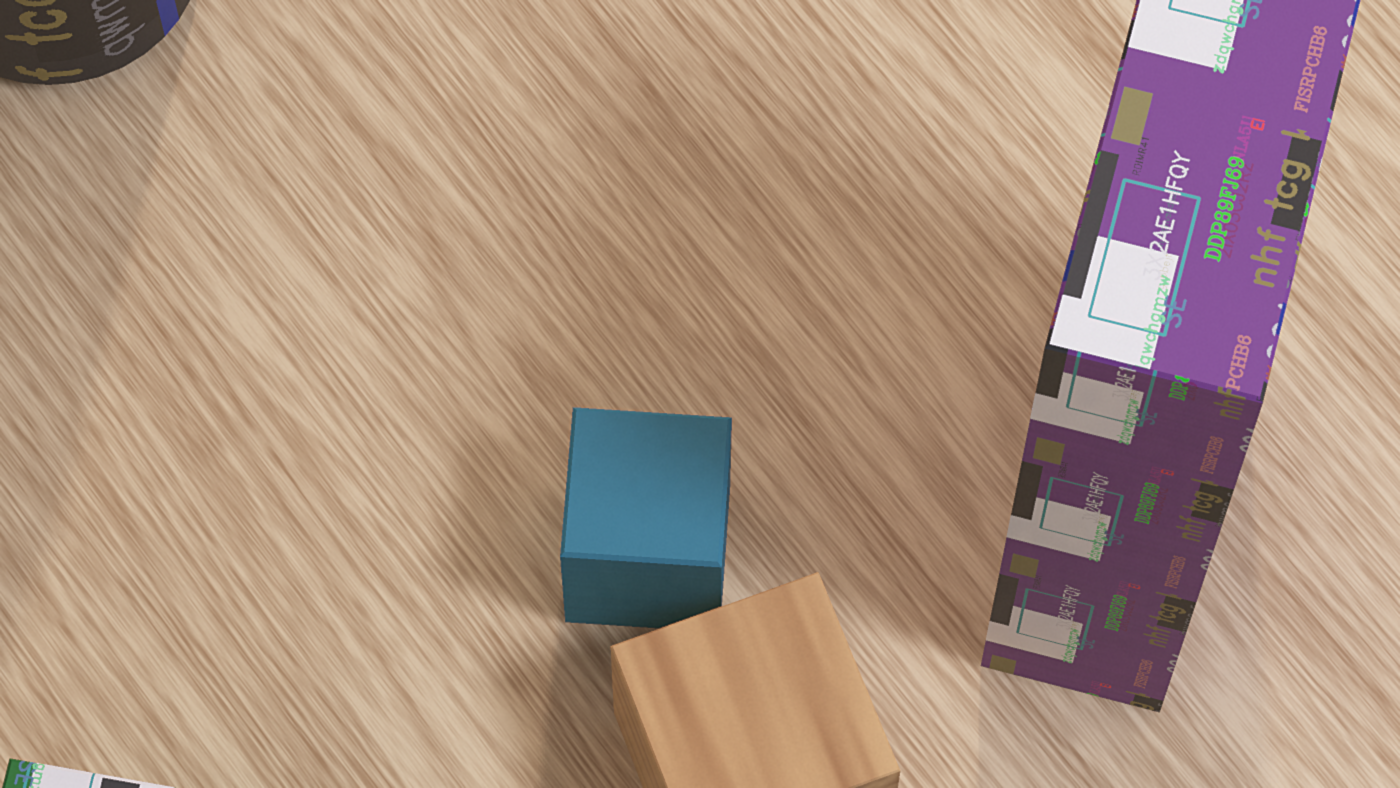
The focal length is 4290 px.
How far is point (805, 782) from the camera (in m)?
0.87
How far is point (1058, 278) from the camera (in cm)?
96.7
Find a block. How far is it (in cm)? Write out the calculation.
Location: (644, 517)
Endpoints: (564, 514), (727, 525)
Apparent span = sqrt((727 - 564)**2 + (525 - 514)**2) = 163 px
Actual span ~ 3.4 cm
Distance from the camera = focal length * actual span / apparent span = 4290 * 3.4 / 163 = 89.5 cm
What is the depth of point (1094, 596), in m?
0.87
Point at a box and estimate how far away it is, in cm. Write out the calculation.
Location: (1164, 337)
Endpoints: (1056, 305), (1273, 359)
Apparent span = sqrt((1273 - 1056)**2 + (359 - 305)**2) = 224 px
Actual span ~ 4.0 cm
Distance from the camera = focal length * actual span / apparent span = 4290 * 4.0 / 224 = 76.6 cm
